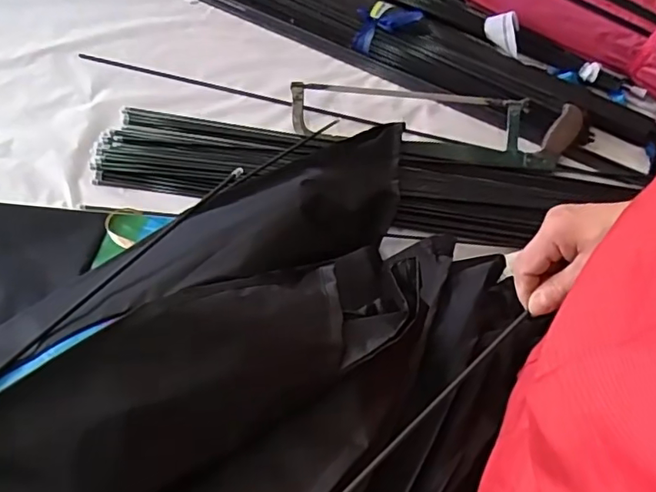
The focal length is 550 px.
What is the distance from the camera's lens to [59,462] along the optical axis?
1.301ft

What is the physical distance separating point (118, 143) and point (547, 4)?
2.480ft

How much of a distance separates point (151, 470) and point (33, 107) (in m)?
0.691

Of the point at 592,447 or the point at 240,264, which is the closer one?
the point at 592,447

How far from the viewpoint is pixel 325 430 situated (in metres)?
0.462

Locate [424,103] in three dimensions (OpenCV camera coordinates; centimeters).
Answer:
(16.2, -24.1, 92.3)

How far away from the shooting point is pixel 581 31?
0.950m

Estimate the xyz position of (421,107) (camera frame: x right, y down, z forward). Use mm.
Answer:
(159, -235, 926)

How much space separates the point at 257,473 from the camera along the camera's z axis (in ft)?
1.479

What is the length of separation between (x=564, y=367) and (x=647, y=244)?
2.89 inches

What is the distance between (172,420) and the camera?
1.406ft

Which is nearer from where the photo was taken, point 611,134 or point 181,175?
point 181,175

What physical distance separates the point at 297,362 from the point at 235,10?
81.0 cm

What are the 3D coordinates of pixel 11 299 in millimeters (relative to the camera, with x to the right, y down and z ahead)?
(-306, 52, 530)

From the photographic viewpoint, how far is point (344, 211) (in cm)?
69.1

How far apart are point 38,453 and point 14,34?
0.843 metres

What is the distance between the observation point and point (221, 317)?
0.454 meters

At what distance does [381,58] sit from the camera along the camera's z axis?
96.2 cm

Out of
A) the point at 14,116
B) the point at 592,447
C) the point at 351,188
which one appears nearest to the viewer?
the point at 592,447

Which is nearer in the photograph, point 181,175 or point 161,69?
point 181,175

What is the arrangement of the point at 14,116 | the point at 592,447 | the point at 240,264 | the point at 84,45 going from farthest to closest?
the point at 84,45
the point at 14,116
the point at 240,264
the point at 592,447

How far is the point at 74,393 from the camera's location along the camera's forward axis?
408 millimetres

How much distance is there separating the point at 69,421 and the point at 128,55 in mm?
728
